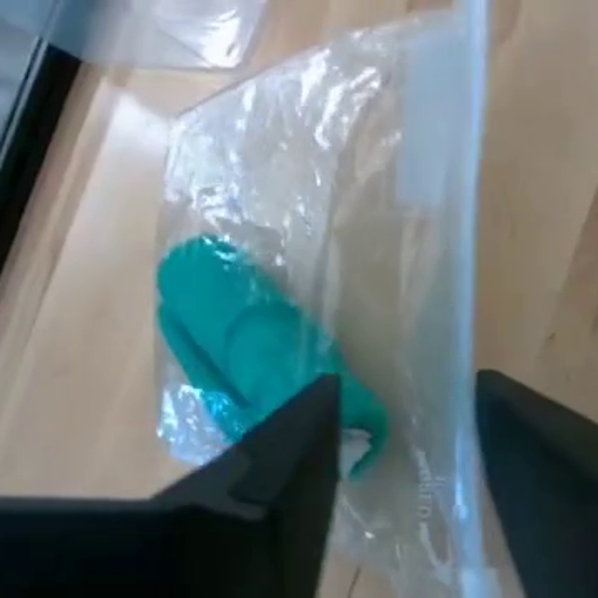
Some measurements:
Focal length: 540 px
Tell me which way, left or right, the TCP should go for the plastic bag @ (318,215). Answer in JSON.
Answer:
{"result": "left"}
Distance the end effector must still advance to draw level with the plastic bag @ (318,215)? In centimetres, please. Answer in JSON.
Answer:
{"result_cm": 10.6}
